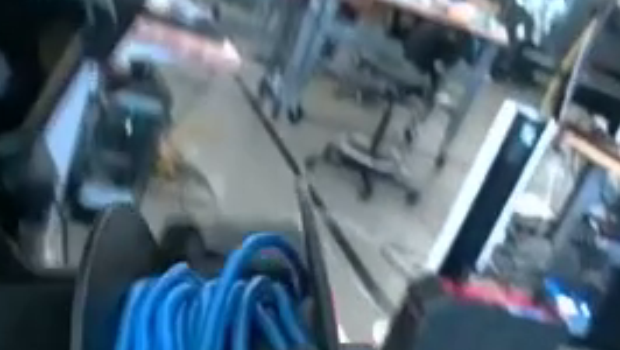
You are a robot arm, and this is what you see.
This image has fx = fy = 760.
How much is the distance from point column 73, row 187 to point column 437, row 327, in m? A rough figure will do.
1.3 metres
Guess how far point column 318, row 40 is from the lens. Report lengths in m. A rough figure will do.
4.8 metres
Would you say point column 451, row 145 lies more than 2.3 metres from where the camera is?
yep
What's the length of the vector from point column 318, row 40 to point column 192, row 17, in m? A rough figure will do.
2.6 metres
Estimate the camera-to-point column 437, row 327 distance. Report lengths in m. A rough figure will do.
2.1 metres
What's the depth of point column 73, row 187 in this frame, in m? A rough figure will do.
2.5 metres
